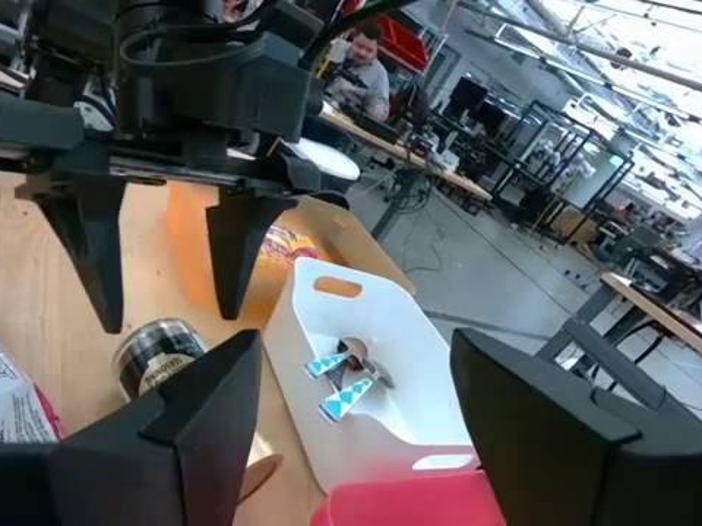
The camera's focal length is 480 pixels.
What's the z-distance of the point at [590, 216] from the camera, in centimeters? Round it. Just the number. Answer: 538
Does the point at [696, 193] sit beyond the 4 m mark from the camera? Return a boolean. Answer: true
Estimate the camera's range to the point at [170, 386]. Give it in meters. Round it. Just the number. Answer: 0.07
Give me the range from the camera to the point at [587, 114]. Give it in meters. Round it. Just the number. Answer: 5.24
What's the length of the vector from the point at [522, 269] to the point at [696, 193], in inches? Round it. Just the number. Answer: 70
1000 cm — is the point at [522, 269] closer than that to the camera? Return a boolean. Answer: true
